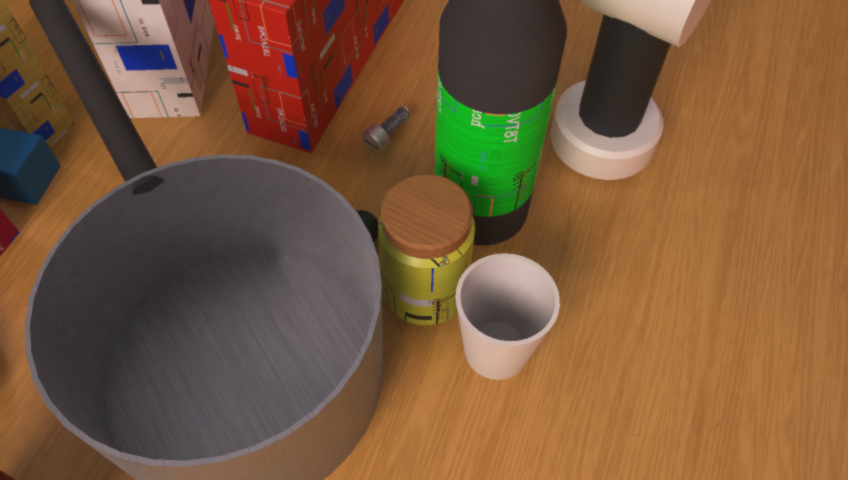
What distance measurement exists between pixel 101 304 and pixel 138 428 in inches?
3.39

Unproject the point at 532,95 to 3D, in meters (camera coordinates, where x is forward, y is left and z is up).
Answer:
(0.450, -0.065, 0.086)

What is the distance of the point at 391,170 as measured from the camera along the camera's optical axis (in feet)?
2.044

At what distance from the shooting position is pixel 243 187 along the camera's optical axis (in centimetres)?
50.7

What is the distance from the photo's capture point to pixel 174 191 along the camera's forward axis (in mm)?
497

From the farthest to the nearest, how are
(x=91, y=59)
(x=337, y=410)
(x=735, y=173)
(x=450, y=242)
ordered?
(x=735, y=173) → (x=91, y=59) → (x=450, y=242) → (x=337, y=410)

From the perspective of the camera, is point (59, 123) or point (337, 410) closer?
point (337, 410)

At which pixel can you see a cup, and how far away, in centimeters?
(504, 312), 53.4 centimeters

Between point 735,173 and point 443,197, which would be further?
point 735,173

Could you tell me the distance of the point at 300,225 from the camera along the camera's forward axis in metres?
0.531

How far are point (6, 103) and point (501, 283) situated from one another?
0.403 metres

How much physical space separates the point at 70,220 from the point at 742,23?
0.628 m

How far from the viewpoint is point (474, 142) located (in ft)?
1.588

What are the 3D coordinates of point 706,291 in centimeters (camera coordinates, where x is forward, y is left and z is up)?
(56.4, -21.2, -3.9)

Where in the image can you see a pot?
(205, 308)

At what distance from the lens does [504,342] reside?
1.493 feet

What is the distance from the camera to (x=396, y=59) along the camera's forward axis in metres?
0.692

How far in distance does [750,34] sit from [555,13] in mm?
379

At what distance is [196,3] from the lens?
25.71 inches
